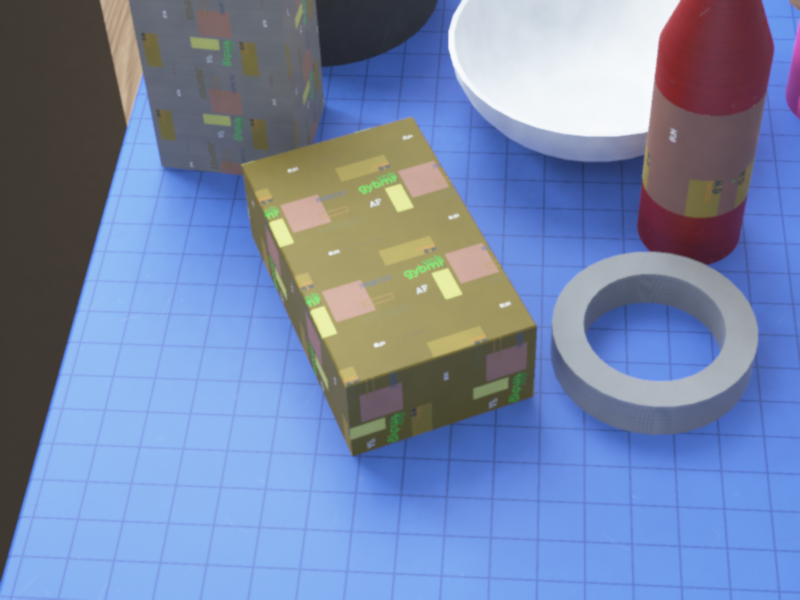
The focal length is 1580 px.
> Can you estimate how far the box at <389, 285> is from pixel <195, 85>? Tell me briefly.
0.189 meters
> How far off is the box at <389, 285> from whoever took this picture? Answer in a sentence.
It's 0.825 meters away.
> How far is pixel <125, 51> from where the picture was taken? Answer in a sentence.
It's 2.466 meters away.
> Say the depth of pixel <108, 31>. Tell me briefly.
Somewhere near 2.500 meters.
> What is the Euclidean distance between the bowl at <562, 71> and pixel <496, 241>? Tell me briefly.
Close to 0.154 meters.
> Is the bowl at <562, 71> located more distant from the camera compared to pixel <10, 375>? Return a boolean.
false
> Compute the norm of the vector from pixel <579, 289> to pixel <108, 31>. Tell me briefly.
Approximately 1.777 meters.
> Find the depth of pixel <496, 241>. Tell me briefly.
Approximately 0.926 meters.
